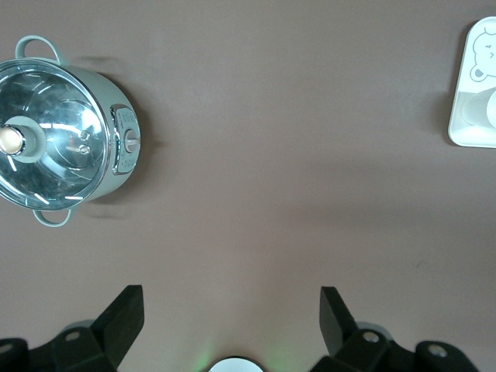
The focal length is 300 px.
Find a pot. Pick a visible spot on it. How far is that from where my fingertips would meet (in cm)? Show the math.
Where the fingertips would meet: pixel (231, 302), depth ≈ 16.4 cm
Pot: pixel (70, 129), depth ≈ 53.1 cm
Forward = object depth - fingertip depth = 53.1 - 16.4 = 36.7 cm
Right of the fingertips ≈ -31.1 cm
Down from the fingertips ≈ -16.8 cm
Distance = sqrt(forward^2 + right^2 + down^2) = sqrt(36.7^2 + (-31.1)^2 + (-16.8)^2) = 51.0 cm
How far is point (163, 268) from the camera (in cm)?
66.3
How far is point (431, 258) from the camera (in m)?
0.62
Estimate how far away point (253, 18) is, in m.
0.54
